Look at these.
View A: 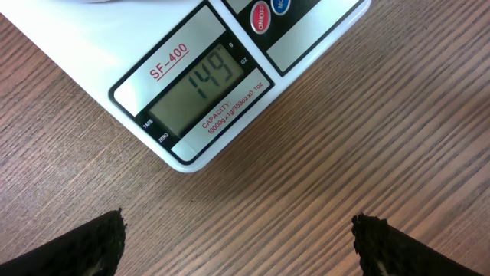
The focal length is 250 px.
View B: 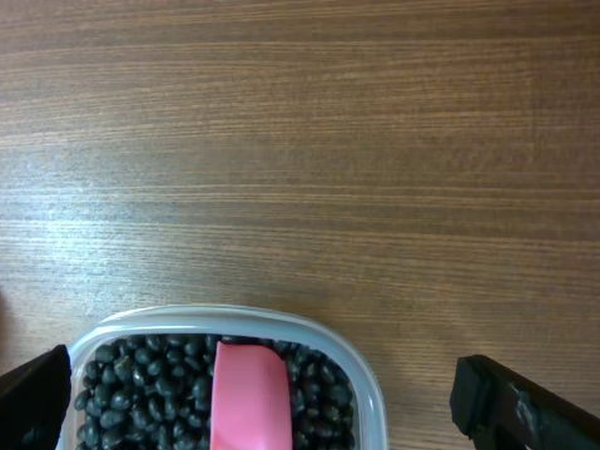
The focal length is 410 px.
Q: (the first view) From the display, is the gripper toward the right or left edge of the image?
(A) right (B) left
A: (A)
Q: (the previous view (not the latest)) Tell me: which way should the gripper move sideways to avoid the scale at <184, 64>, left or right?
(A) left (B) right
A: (B)
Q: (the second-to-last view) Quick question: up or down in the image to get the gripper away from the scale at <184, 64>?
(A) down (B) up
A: (A)
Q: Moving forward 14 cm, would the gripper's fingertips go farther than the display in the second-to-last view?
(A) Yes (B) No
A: (A)
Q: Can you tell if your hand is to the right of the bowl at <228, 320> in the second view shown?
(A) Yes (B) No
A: (A)
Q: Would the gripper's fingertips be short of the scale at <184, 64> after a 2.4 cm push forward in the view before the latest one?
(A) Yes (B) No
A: (A)
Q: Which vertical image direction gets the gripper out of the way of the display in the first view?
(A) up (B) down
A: (B)
